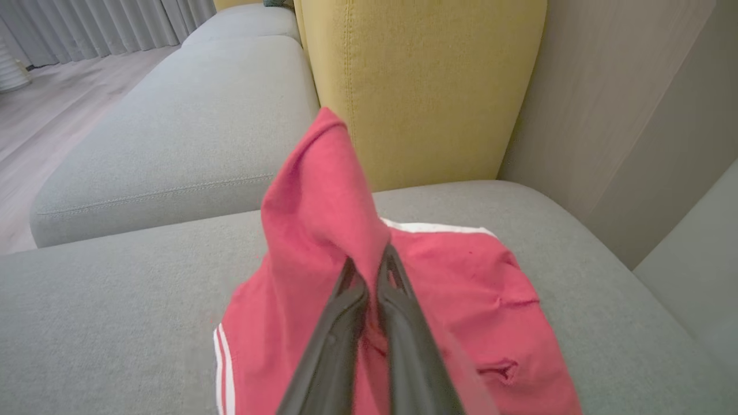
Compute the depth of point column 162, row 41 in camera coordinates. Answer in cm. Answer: 283.6
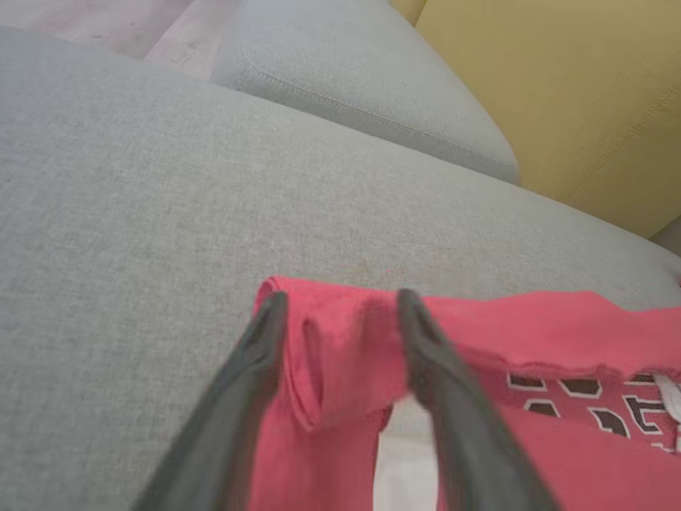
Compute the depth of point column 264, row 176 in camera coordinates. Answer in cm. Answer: 23.5
